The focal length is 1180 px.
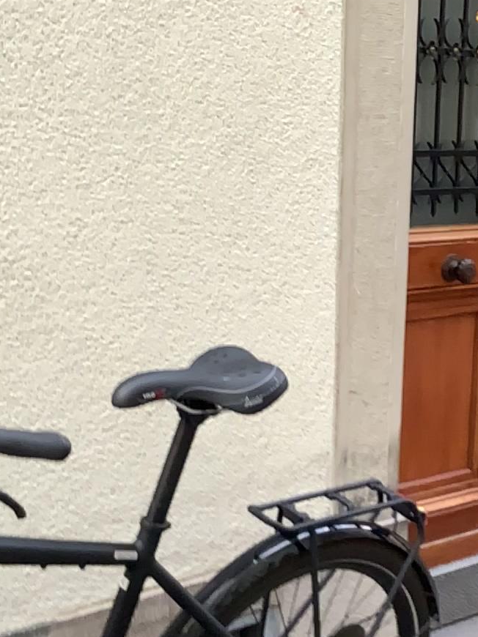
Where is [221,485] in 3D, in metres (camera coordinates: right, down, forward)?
(-0.03, 0.32, 2.29)

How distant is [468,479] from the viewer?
3130mm

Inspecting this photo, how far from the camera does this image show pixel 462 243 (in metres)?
2.99

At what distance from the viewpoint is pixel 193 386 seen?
1.71 metres

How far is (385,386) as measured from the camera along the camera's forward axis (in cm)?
249

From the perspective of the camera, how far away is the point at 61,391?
2.07 m

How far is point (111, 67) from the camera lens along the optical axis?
2022 millimetres

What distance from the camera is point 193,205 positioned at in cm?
216

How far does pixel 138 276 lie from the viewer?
6.96 feet

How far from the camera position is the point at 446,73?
289 cm

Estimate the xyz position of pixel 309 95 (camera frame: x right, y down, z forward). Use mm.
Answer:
(134, -427, 2265)
